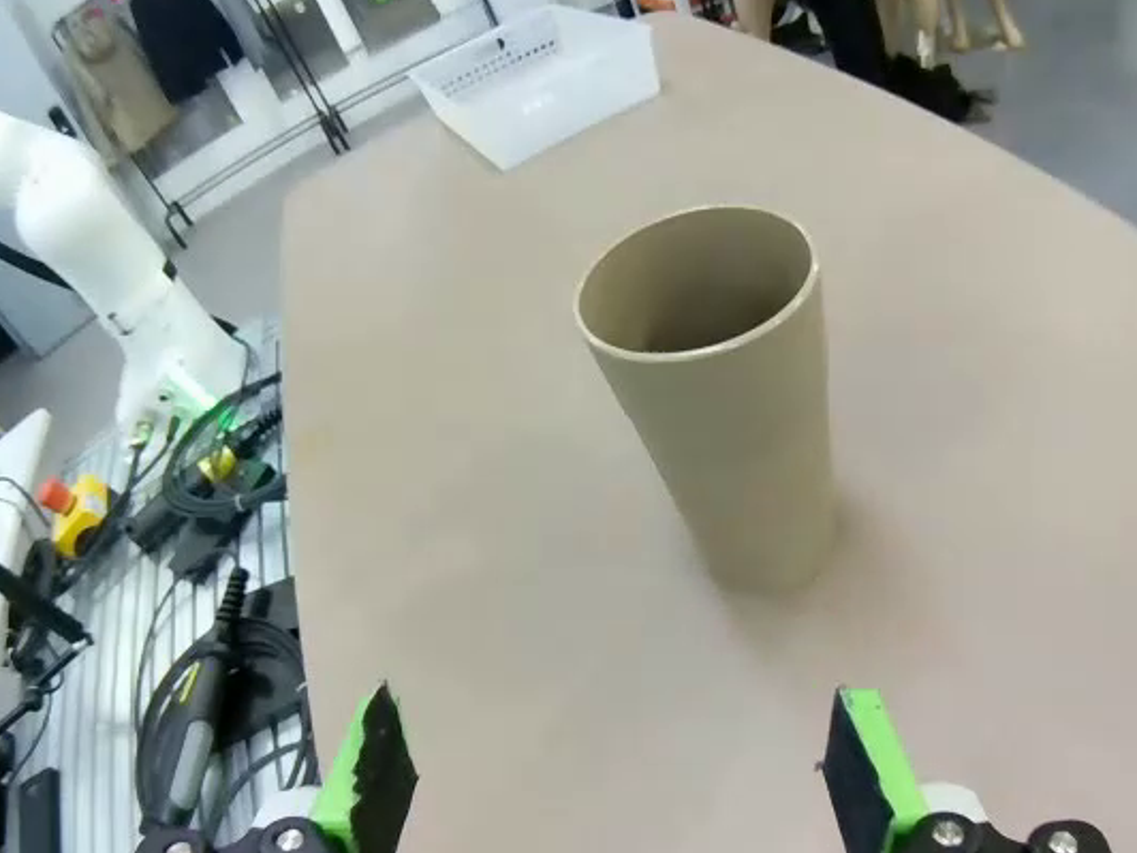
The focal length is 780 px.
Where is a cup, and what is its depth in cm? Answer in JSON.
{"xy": [714, 396], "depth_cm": 24.5}
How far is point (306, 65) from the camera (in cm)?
319.5
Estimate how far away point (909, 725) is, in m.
0.293
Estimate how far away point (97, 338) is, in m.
3.263
